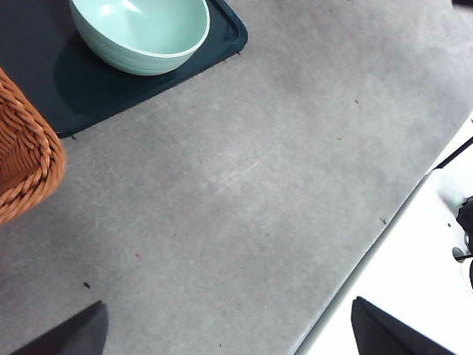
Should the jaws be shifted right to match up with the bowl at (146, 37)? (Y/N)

N

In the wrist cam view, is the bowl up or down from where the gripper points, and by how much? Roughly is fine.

In the end effector frame, the vertical misalignment between the approach axis and the bowl is 94 mm up.

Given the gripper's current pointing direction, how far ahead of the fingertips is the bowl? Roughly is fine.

Depth-wise, along the approach, the bowl lies in front of the fingers by 326 mm.

